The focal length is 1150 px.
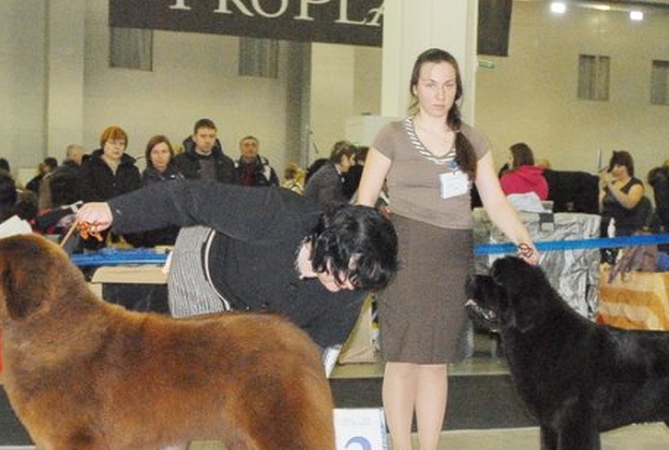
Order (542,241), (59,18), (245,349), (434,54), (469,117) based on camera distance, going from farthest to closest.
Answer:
(59,18)
(542,241)
(469,117)
(434,54)
(245,349)

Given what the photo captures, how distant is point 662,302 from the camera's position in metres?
8.47

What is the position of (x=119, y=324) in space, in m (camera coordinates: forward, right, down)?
(3.21, -0.60, 0.28)

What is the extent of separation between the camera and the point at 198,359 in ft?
10.3

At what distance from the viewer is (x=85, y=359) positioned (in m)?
3.13

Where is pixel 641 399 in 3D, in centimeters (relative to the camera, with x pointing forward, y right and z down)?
(424, 114, 64)

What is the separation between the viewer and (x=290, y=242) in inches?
133

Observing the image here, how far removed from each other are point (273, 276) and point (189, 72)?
15.6 meters

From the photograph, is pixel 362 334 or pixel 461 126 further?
pixel 362 334

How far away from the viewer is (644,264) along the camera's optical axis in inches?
344

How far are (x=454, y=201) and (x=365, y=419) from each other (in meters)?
0.88

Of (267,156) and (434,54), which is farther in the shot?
(267,156)

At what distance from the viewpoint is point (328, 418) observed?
3279 millimetres

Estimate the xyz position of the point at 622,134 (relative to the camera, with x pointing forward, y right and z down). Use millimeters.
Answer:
(22341, 5542, -1736)

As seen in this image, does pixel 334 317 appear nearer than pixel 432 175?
Yes

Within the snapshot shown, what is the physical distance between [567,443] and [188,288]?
1.53 m

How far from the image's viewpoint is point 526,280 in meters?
4.12

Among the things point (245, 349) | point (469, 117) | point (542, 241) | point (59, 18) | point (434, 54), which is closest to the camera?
point (245, 349)

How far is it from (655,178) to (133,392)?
7.46 meters

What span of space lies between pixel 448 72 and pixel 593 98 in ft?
61.2

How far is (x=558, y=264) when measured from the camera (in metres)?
8.61

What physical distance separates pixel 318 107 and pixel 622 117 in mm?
7096

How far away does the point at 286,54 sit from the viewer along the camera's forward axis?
62.8ft
